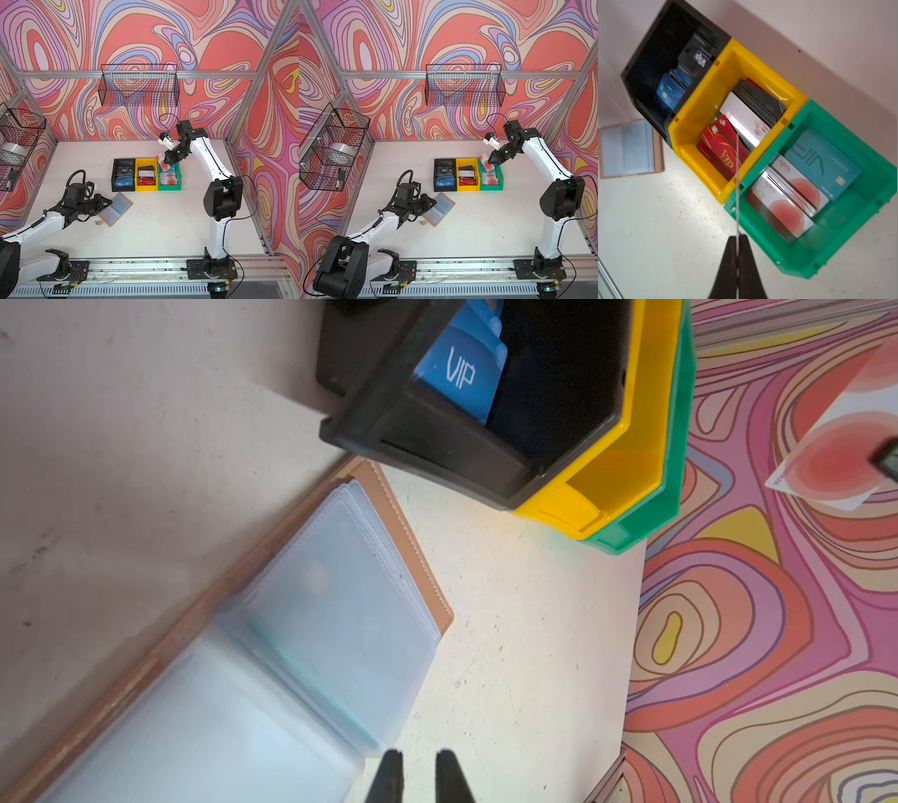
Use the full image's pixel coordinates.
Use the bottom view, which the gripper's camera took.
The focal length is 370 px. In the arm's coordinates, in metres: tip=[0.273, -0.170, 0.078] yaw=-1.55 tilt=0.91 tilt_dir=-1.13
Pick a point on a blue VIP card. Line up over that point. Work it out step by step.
Blue VIP card: pixel (459, 373)
Going straight down, the gripper lands at: (288, 702)
Gap right in the picture ~ 0.088 m
Gap up in the picture ~ 0.122 m
Picture right, in the arm's axes = (cos(yaw), sin(yaw)) = (cos(-1.55), sin(-1.55)) = (0.021, -1.000)
Picture up, in the arm's axes = (-sin(yaw), cos(yaw)) = (1.000, 0.021)
Move = gap right * picture right + gap up * picture up = 0.088 * (0.021, -1.000) + 0.122 * (1.000, 0.021) = (0.124, -0.085) m
Goal = tip + move = (0.273, -0.170) + (0.124, -0.085) = (0.397, -0.255) m
Distance to move = sqrt(0.124**2 + (-0.085)**2) = 0.150 m
Already lined up (within 0.02 m)? 0.150 >= 0.02, so no
